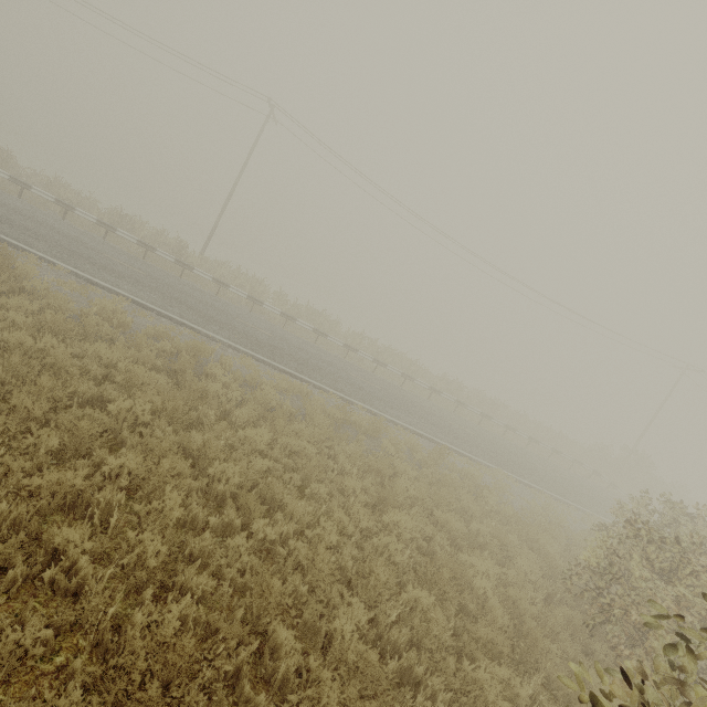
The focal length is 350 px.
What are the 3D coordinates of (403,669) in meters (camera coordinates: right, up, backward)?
(0.62, -3.92, -4.38)

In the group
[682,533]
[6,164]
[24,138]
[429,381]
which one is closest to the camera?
[682,533]

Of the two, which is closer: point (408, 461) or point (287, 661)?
point (287, 661)

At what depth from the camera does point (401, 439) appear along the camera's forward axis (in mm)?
12758

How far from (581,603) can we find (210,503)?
26.9ft

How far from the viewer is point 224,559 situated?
4.50 meters

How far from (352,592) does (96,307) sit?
876 centimetres

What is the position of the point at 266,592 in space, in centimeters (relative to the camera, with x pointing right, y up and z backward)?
(-99, -274, -404)

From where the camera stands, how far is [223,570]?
4.47 metres

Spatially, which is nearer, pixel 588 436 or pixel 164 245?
pixel 164 245

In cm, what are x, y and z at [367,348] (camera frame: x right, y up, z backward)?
(91, 33, -2325)

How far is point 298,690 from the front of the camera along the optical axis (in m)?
3.61

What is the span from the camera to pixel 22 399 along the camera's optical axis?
16.6 feet

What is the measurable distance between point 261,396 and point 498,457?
12.5 m

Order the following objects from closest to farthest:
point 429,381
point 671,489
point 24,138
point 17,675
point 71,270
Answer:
point 17,675 < point 71,270 < point 429,381 < point 671,489 < point 24,138

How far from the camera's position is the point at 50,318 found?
7742mm

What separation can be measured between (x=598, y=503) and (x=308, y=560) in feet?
63.8

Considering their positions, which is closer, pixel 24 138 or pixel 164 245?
pixel 164 245

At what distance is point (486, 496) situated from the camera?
1061 cm

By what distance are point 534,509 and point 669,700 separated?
11.0 m

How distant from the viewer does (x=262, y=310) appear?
21656 mm

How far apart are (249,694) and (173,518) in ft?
6.29

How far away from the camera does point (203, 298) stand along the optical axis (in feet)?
53.7
